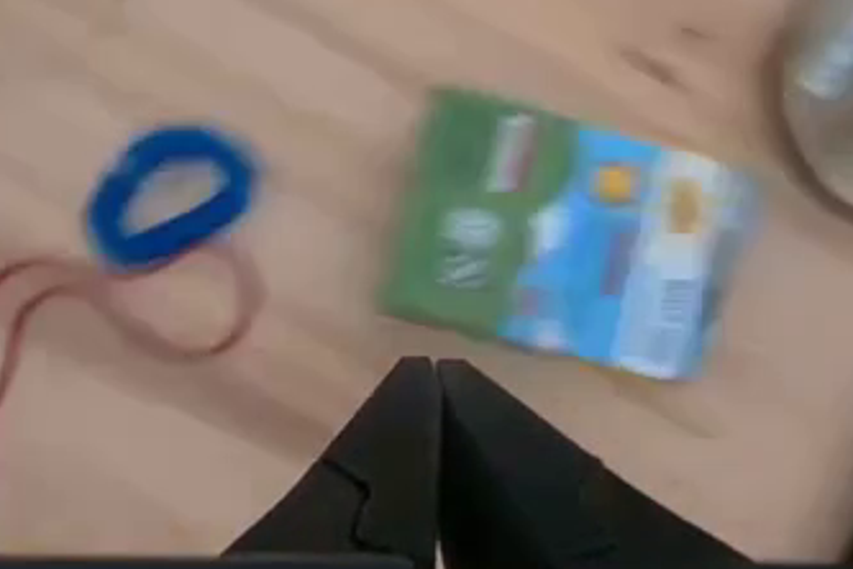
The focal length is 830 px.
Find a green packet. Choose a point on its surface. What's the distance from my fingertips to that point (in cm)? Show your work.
Where the fingertips would meet: at (448, 391), depth ~ 10.9 cm
Green packet: at (575, 226), depth ~ 25.7 cm
Forward = object depth - fingertip depth = 25.7 - 10.9 = 14.8 cm
Right of the fingertips ~ 5.4 cm
Down from the fingertips ~ -2.6 cm
Total distance = sqrt(forward**2 + right**2 + down**2) = sqrt(14.8**2 + 5.4**2 + (-2.6)**2) = 16.0 cm
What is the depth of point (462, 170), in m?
0.26
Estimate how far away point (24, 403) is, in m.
0.28
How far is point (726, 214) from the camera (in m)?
0.27
